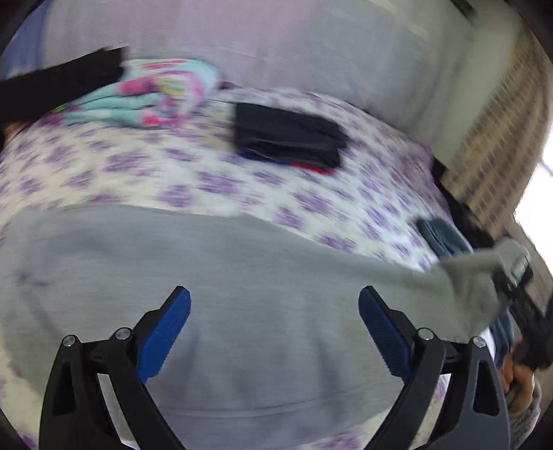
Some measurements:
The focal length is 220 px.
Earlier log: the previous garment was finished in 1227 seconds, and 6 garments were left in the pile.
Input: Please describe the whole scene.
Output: A plain grey garment is spread over a bed with a white and purple flowered cover, and the dark fingers of a gripper reach in from the bottom. More cloth lies further back, including a black folded pile and a bright pink and turquoise piece. A pale wall is behind the bed, with a patterned curtain and part of a person's hand on the right.
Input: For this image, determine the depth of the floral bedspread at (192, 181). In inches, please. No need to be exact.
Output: Close to 12 inches.
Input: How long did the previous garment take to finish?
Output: The previous garment took 1227 seconds.
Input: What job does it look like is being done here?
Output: Handling or folding clothes
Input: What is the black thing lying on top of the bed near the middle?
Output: A folded pile of dark cloth
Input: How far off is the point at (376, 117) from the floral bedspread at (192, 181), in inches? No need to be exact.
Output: roughly 33 inches
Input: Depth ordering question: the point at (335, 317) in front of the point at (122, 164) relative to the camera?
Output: yes
